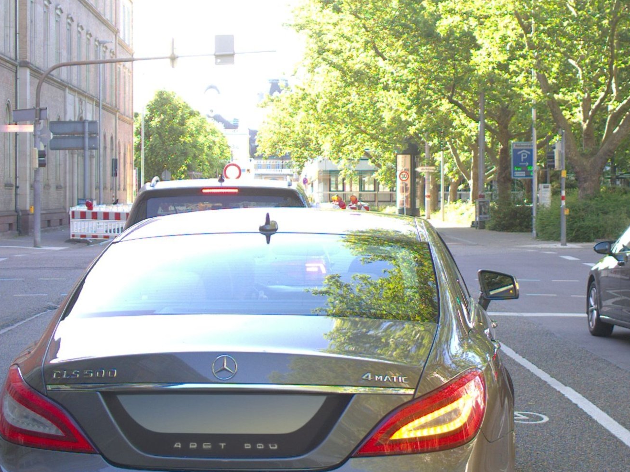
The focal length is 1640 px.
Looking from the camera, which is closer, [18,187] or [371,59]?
[18,187]

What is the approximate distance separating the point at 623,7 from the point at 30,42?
68.6 ft

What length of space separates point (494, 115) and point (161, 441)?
2970 inches

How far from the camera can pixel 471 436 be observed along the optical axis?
5178 mm

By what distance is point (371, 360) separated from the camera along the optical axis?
5.12 metres

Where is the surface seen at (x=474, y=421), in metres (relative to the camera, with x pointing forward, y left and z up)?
(5.33, -0.52, -0.60)

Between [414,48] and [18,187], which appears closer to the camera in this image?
[18,187]

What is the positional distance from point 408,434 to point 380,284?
0.94 metres

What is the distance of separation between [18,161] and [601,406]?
43810 mm

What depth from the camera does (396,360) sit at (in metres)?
5.14

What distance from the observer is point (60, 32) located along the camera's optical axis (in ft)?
200

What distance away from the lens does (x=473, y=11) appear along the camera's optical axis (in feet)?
183

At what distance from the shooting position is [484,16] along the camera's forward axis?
55307mm

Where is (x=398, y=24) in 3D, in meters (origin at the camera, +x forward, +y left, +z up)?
(71.21, -3.62, 9.15)

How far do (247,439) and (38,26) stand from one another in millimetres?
52822

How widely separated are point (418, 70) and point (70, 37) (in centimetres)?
1824

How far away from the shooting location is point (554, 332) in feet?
60.8

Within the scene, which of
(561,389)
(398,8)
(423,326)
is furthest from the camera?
(398,8)

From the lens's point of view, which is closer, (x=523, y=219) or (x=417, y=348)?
(x=417, y=348)

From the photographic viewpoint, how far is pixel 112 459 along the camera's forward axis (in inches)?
203

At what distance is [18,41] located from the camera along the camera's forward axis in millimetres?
53952

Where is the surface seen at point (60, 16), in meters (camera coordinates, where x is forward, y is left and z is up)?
(62.18, 9.68, 8.29)

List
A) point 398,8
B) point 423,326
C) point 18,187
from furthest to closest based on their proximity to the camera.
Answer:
point 398,8 → point 18,187 → point 423,326
